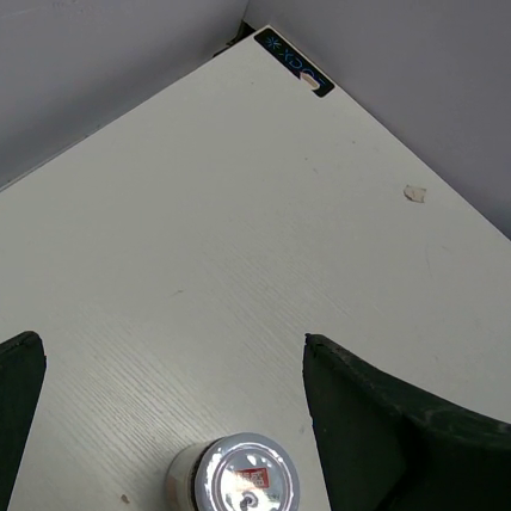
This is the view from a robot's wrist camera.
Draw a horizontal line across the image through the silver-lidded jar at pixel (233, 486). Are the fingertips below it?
no
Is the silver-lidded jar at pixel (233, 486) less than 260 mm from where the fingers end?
yes
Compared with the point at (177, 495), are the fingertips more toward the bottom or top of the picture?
top
